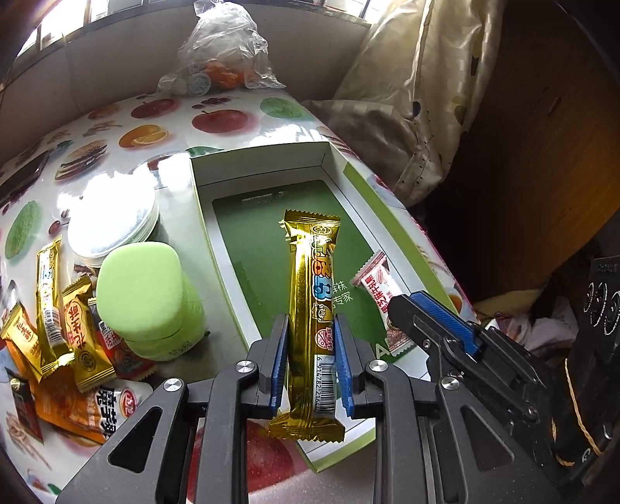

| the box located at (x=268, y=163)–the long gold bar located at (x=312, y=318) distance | 17.3 centimeters |
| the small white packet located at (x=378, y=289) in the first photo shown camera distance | 16.4 centimeters |
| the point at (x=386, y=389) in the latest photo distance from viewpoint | 6.6 centimeters |
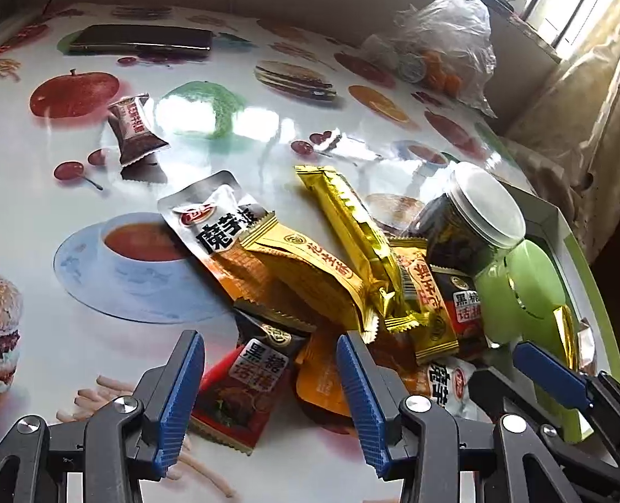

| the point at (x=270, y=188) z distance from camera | 22.2 centimeters |
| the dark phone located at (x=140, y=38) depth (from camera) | 28.4 centimeters |
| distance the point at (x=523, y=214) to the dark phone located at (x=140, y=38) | 47.2 centimeters |
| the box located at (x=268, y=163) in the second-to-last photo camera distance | 22.2 centimeters |
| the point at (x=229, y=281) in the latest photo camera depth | 16.7 centimeters |
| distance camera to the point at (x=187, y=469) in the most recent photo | 11.4 centimeters |
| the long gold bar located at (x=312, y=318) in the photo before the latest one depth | 10.8 centimeters |
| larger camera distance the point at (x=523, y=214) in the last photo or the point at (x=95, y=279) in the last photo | the point at (x=523, y=214) in the last photo |
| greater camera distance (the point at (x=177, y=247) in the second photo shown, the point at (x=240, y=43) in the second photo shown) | the point at (x=240, y=43) in the second photo shown |
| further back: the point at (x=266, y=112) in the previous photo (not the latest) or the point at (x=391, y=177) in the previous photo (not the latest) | the point at (x=391, y=177) in the previous photo (not the latest) |
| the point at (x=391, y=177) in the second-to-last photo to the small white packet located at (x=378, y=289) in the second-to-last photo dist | 46.5 centimeters |
